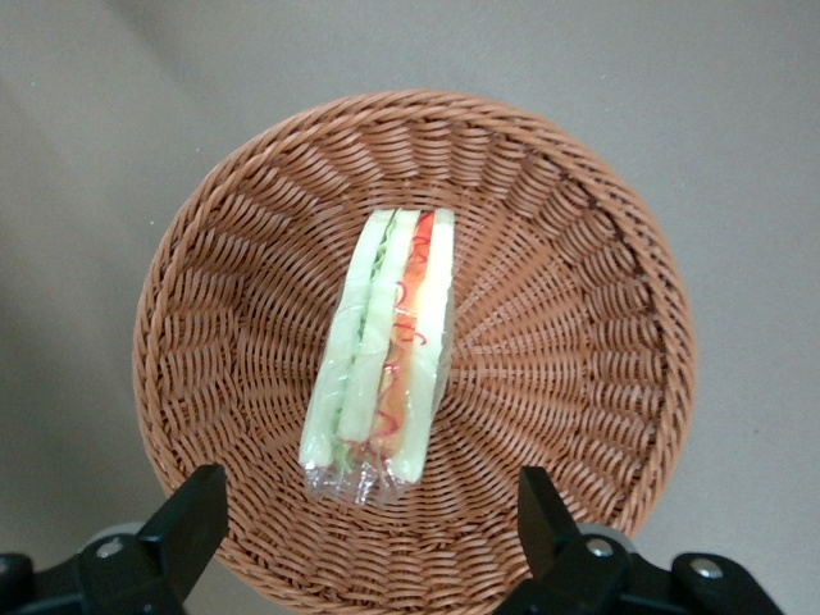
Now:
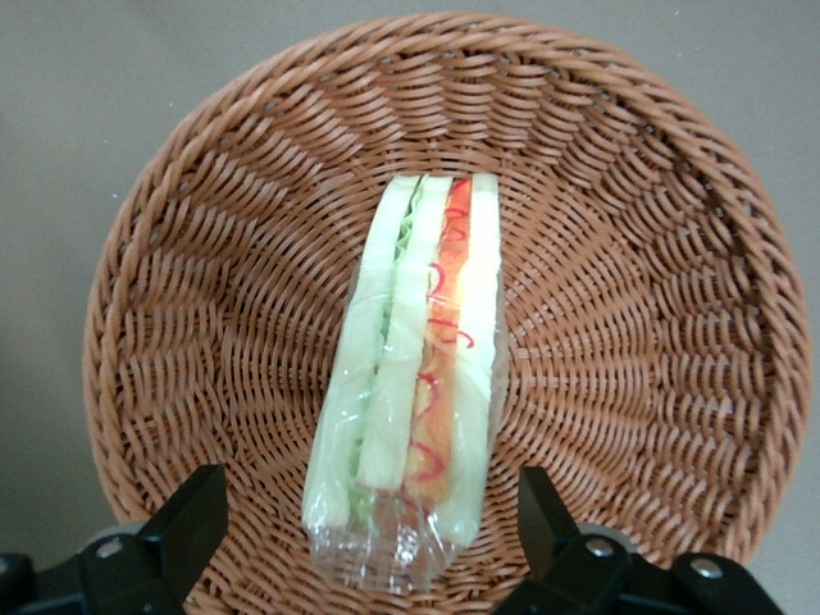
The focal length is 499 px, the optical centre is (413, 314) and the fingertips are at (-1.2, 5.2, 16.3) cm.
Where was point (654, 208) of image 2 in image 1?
[579, 235]
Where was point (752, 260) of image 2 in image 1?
[648, 279]
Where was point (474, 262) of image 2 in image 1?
[430, 280]
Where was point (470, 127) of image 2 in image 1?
[435, 170]
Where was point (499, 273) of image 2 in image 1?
[449, 289]
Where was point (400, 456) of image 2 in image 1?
[367, 420]
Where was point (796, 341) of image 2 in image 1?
[682, 340]
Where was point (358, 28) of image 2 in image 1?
[344, 102]
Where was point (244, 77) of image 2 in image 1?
[257, 138]
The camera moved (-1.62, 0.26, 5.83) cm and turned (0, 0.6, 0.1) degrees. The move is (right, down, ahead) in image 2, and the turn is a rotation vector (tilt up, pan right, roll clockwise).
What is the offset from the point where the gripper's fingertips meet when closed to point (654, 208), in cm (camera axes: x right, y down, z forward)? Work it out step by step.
Same point in image 1: (579, 235)
Lens distortion: small
With the camera's turn undone = (579, 235) rotated by (0, -0.6, -0.1) degrees = (573, 235)
Disparity in x = 573 - 654 = -81 px
Pixels from centre = 573 - 413 = 160 px
Depth = (focal length * move right - pixels from centre * move ahead) / disparity = (499 * (-1.62) - 160 * 5.83) / (-81) = (-808.38 - 932.8) / (-81) = -1741.18 / (-81) = 21.5 cm
Right of the camera = (x - centre x) * depth / focal length = (654 - 413) * 21.5 / 499 = 10.4 cm
Down from the camera = (y - centre y) * depth / focal length = (208 - 314) * 21.5 / 499 = -4.6 cm
From the fingertips = (right, down, depth) - fingertips = (10.4, -4.6, 21.5) - (-1.2, 5.2, 16.3) = (11.6, -9.8, 5.2) cm
Between the fingers? no
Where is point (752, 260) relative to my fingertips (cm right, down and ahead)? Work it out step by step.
Same point in image 1: (648, 279)
Lens distortion: small
With the camera's turn undone = (648, 279) rotated by (0, -0.6, -0.1) degrees = (642, 279)
Disparity in x = 642 - 752 = -110 px
Pixels from centre = 642 - 413 = 229 px
Depth = (focal length * move right - pixels from centre * move ahead) / disparity = (499 * (-1.62) - 229 * 5.83) / (-110) = (-808.38 - 1335.07) / (-110) = -2143.45 / (-110) = 19.5 cm
Right of the camera ~ 13.4 cm
Down from the camera ~ -2.1 cm
From the fingertips = (right, down, depth) - fingertips = (13.4, -2.1, 19.5) - (-1.2, 5.2, 16.3) = (14.6, -7.3, 3.2) cm
Between the fingers? no
